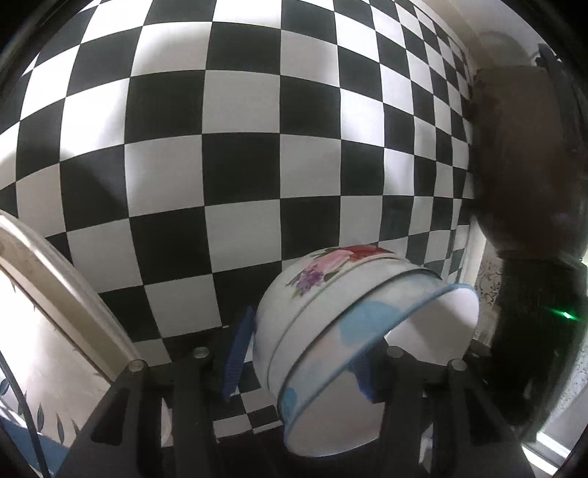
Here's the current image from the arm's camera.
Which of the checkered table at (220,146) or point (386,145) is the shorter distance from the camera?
checkered table at (220,146)

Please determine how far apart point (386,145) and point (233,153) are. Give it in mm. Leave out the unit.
121

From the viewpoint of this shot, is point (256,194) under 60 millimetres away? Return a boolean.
False

